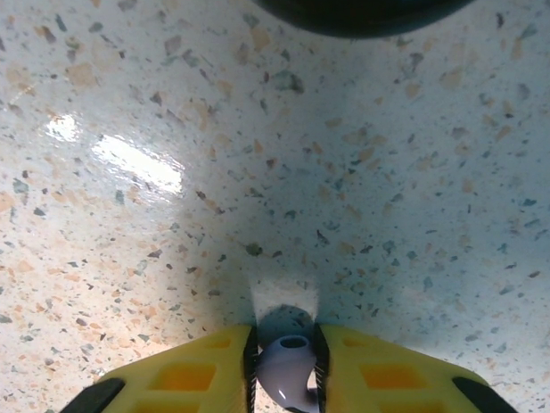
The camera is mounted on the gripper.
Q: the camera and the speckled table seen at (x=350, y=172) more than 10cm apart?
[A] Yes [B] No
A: [B] No
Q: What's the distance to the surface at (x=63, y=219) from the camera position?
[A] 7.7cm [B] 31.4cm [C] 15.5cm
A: [A] 7.7cm
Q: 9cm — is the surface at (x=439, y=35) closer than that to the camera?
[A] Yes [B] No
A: [A] Yes
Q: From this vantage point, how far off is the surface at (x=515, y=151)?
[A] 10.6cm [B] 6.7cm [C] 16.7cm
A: [B] 6.7cm
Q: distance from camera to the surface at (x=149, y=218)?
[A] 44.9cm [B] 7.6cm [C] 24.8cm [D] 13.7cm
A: [B] 7.6cm
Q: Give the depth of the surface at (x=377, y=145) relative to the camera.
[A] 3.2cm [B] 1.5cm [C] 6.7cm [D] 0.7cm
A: [C] 6.7cm
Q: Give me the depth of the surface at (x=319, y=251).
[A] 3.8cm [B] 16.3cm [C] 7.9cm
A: [C] 7.9cm
